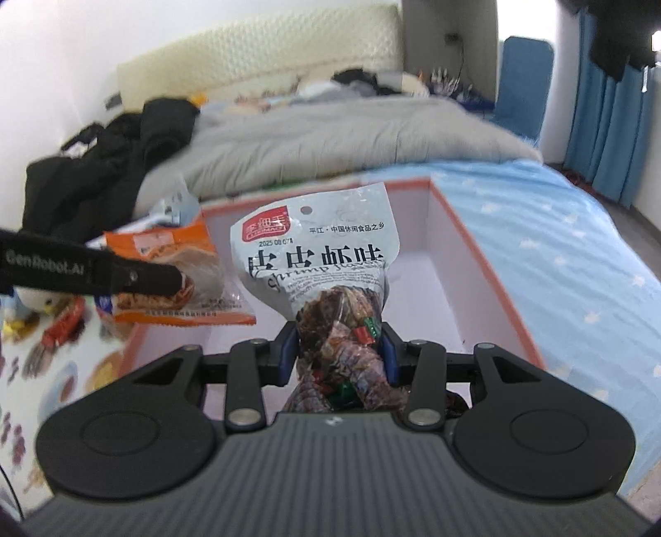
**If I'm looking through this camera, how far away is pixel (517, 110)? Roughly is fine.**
~1239 mm

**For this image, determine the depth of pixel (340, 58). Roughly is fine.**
~1524 mm

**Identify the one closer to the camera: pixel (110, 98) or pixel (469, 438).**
pixel (469, 438)

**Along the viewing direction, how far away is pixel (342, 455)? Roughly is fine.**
~46 mm

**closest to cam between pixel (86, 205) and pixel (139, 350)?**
pixel (139, 350)

